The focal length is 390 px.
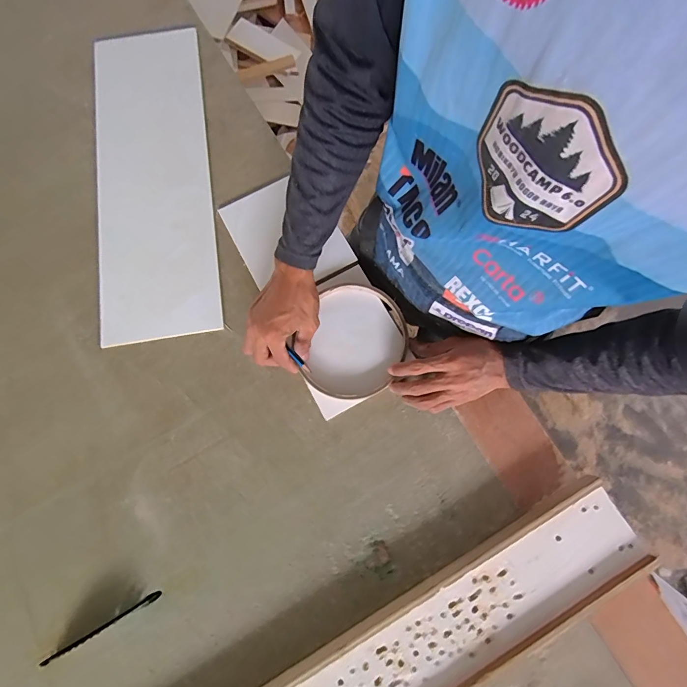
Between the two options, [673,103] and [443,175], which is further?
[443,175]

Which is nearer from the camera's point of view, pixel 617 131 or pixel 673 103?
pixel 673 103

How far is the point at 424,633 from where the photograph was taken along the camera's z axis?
0.455 m

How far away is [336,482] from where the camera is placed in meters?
0.513

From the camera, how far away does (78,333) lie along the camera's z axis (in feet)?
1.854

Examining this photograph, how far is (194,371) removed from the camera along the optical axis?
0.556m

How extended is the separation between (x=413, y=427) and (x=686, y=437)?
4.080 feet

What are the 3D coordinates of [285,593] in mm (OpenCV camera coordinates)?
(-72, 309, 480)

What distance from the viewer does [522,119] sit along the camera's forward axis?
25.7cm

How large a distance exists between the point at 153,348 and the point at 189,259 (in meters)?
0.146

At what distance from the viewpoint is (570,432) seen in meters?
1.257

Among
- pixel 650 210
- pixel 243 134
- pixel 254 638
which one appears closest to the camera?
pixel 650 210

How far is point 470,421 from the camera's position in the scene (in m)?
0.525

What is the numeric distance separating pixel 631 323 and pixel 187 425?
21.74 inches

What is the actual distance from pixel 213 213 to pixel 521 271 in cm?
45.6

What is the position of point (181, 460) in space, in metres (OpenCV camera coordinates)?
(-0.218, 0.158, 0.524)

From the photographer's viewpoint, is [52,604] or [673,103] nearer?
[673,103]

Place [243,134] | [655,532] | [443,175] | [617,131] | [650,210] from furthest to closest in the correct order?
[655,532], [243,134], [443,175], [650,210], [617,131]

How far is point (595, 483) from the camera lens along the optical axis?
1.572 ft

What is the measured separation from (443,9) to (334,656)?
2.014ft

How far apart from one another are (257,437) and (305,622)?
0.230 metres

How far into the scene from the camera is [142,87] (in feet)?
2.094

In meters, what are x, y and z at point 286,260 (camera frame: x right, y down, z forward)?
(-0.067, -0.098, 0.459)
